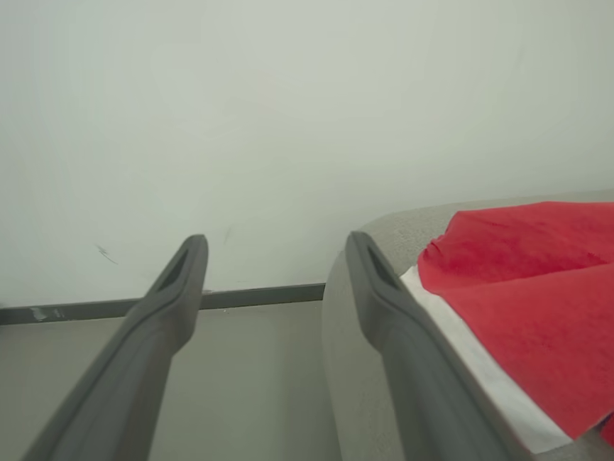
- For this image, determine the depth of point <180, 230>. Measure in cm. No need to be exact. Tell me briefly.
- Looks like 70 cm.
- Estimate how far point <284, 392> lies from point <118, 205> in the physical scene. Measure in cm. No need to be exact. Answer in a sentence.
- My estimate is 49 cm.
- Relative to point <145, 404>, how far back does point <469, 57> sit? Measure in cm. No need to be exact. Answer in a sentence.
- My estimate is 56 cm.
